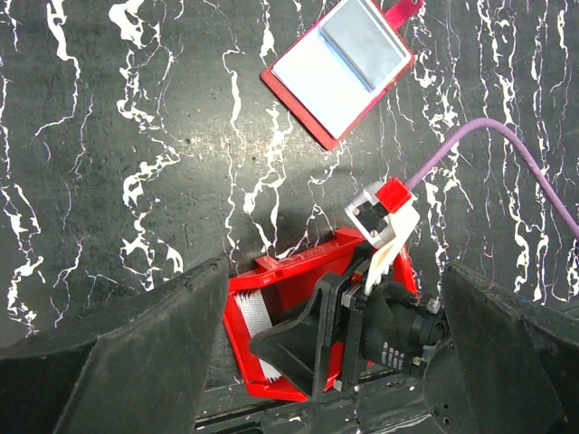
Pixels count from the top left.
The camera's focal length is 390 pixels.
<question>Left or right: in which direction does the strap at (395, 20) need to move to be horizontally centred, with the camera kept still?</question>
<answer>Left.</answer>
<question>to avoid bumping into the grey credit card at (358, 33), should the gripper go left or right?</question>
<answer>Left.</answer>
